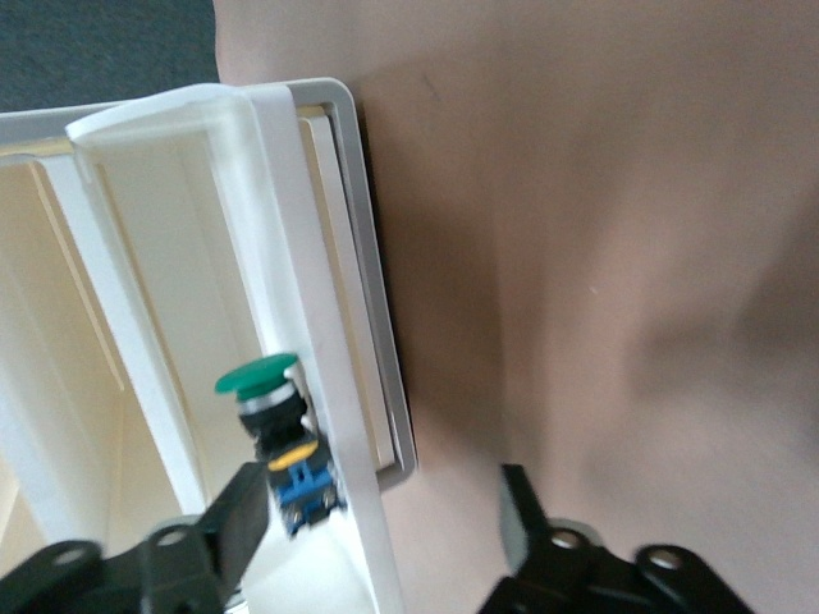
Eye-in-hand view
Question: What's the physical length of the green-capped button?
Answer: 1.4 inches

